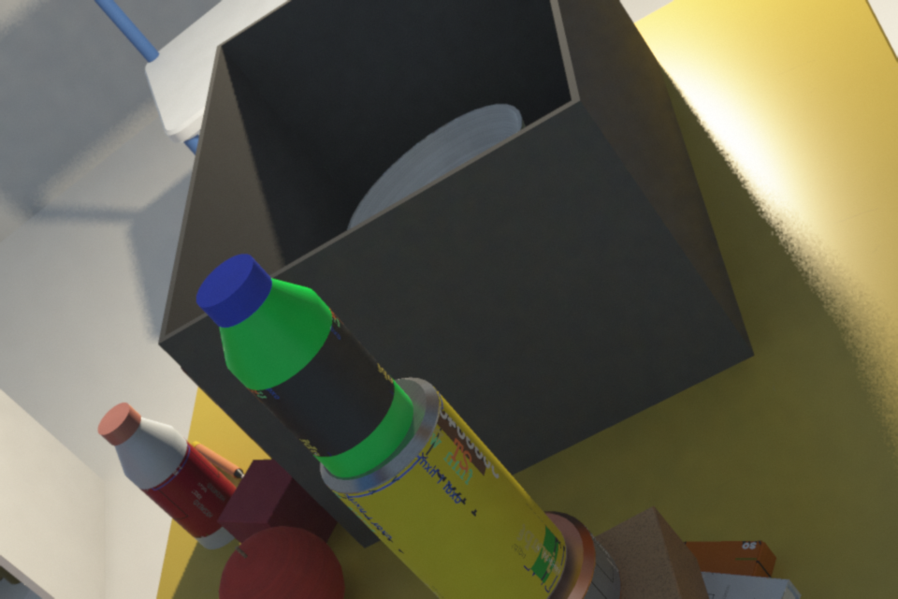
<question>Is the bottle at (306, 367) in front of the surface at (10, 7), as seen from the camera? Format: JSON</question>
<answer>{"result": true}</answer>
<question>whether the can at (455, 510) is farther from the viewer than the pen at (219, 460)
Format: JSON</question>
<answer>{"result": false}</answer>
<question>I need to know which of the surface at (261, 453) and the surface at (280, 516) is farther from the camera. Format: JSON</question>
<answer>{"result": "surface at (261, 453)"}</answer>
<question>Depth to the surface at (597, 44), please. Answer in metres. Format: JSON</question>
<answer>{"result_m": 0.960}</answer>
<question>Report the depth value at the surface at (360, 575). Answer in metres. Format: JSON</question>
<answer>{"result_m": 0.985}</answer>
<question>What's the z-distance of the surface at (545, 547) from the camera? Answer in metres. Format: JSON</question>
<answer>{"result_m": 0.692}</answer>
